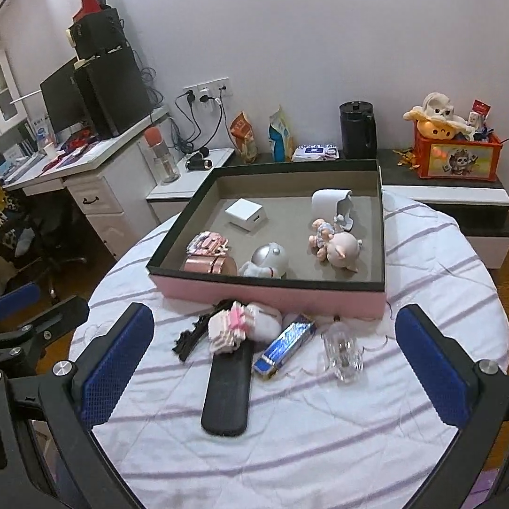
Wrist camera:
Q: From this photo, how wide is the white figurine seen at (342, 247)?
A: about 3.9cm
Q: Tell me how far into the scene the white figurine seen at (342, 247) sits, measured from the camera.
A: about 31.4cm
